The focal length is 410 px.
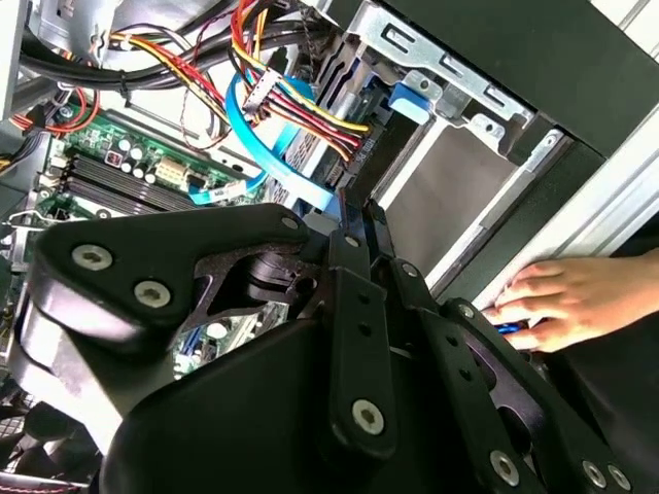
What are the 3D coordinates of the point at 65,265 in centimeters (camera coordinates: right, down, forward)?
(-4.3, 0.3, 6.6)

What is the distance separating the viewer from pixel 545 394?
98mm

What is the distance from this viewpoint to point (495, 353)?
109 millimetres

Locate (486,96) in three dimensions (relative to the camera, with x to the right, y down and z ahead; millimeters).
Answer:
(61, -57, 156)

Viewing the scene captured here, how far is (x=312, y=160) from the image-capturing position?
187 millimetres

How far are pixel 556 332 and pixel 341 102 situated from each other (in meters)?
0.35

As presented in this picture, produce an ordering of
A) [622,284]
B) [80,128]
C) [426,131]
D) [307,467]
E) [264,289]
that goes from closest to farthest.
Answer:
[307,467] < [264,289] < [426,131] < [80,128] < [622,284]

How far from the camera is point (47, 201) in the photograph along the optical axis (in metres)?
0.32

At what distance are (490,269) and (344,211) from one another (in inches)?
3.65

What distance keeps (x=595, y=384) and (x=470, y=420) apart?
55.3cm

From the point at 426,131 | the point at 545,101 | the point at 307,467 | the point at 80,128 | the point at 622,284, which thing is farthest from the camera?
the point at 622,284

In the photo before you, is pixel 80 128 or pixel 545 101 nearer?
pixel 545 101

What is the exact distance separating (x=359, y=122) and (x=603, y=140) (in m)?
0.10

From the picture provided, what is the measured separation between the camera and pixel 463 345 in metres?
0.10

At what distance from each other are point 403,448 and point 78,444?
14.03 inches

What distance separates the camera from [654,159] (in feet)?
1.22

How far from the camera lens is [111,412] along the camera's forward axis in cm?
6.3

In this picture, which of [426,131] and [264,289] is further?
[426,131]

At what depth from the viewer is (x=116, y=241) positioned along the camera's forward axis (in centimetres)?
7.6

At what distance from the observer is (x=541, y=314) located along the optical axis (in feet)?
1.33

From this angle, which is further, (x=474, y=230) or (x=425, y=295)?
(x=474, y=230)

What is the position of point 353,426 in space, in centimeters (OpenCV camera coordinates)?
(0.4, 2.8, 6.2)

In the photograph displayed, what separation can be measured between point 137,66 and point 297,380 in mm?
290
